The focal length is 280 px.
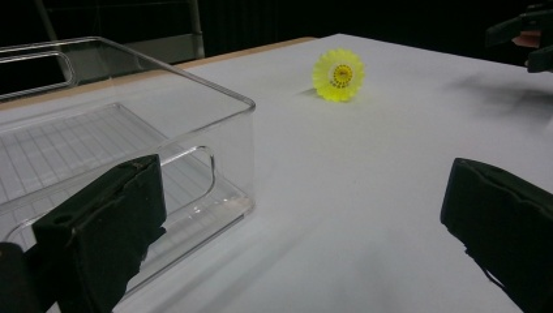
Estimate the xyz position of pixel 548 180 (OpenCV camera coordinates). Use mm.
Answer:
(230, 20, 238)

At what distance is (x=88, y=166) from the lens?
0.240 metres

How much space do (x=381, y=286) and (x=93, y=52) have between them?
36.0 centimetres

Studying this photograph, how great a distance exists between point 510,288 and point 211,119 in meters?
0.185

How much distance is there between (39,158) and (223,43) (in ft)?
4.394

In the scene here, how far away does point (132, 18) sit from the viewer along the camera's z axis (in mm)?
1308

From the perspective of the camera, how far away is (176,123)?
0.253 m

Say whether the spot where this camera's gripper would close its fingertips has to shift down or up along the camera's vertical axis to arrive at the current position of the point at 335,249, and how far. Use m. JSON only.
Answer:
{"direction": "down", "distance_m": 0.050}

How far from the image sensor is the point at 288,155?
0.258 m

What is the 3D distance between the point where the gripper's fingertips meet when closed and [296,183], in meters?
0.115

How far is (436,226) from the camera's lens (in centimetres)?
19.4

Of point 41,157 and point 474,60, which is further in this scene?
point 474,60

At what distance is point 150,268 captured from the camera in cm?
15.6

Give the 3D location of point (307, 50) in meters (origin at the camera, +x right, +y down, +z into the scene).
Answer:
(0.060, -0.211, 0.559)

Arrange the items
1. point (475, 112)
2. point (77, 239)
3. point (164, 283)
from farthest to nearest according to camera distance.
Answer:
point (475, 112) → point (164, 283) → point (77, 239)

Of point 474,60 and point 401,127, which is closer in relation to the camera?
point 401,127

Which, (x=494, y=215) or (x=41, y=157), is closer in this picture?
(x=494, y=215)

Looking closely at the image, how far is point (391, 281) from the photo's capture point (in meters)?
0.159

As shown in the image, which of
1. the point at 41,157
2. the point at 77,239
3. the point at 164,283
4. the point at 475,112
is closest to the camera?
the point at 77,239

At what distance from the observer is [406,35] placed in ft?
2.269

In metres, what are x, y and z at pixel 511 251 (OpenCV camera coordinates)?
(0.056, 0.022, 0.067)

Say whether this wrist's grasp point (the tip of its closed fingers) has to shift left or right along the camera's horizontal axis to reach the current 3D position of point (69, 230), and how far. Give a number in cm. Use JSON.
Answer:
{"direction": "left", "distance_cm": 4.9}

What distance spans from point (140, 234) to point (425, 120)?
328 millimetres

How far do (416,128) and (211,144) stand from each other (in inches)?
9.62

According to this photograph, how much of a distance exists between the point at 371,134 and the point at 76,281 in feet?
0.916

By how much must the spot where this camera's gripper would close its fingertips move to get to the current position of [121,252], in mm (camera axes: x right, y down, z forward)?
(-47, 16, -46)

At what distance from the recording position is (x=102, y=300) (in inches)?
2.39
